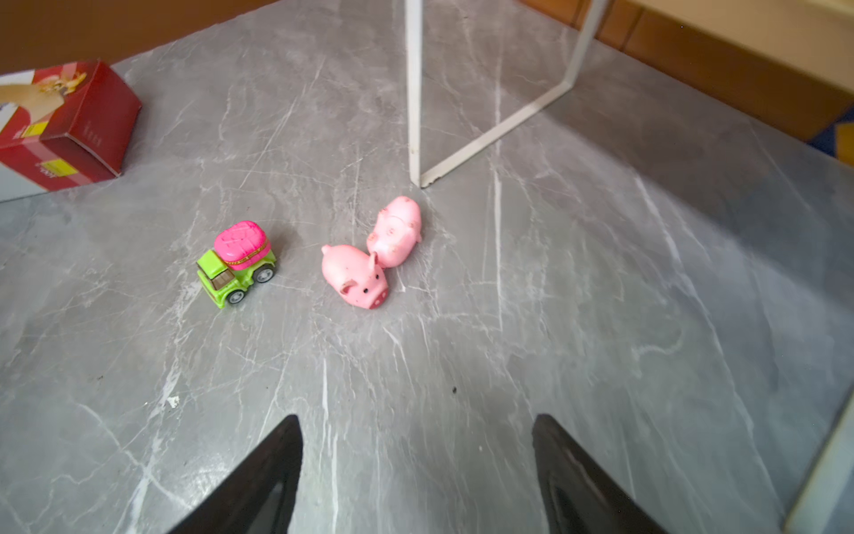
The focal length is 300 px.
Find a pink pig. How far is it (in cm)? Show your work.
Position in the image: (354, 273)
Endpoints: (325, 277), (385, 276)
Size in the image = √((385 - 325)² + (277 - 276)²) = 60 px
Actual size ≈ 3.9 cm
Distance from the camera = focal length · actual size / size in the image = 300 · 3.9 / 60 = 19.5 cm
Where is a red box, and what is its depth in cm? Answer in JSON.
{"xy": [69, 112], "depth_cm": 24.3}
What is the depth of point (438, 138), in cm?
28.1
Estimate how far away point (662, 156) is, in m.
0.264
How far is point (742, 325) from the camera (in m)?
0.194
